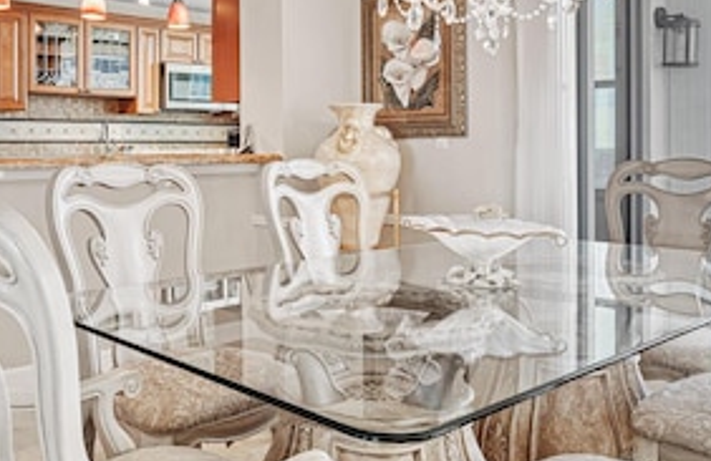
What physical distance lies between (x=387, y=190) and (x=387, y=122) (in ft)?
1.81

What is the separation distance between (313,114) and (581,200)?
1576 mm

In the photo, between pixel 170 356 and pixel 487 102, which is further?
pixel 487 102

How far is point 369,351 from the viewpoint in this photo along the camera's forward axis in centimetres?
160

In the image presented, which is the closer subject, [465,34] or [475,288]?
[475,288]

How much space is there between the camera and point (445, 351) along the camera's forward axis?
1583 mm

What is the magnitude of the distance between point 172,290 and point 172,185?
330mm

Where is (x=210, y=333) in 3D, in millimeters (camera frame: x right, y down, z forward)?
(-325, 224, 1800)

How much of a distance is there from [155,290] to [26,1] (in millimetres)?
4760

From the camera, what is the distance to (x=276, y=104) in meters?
4.60

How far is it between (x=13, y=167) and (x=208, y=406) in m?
1.87

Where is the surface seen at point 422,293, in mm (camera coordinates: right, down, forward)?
(168, 157, 2170)

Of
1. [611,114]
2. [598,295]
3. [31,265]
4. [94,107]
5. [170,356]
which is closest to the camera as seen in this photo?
[31,265]

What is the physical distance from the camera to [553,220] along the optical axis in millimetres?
4046

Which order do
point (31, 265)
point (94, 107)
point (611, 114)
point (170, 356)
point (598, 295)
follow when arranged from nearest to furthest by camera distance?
point (31, 265) < point (170, 356) < point (598, 295) < point (611, 114) < point (94, 107)

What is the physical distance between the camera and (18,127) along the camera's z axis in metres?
6.25

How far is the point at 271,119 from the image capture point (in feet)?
15.3

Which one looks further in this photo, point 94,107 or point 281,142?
point 94,107

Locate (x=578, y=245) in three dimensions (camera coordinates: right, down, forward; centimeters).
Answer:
(81, 4, 307)

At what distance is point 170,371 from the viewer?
2.10 m

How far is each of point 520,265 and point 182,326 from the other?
3.95 feet

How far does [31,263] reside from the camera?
34.4 inches

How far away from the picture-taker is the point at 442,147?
451 centimetres
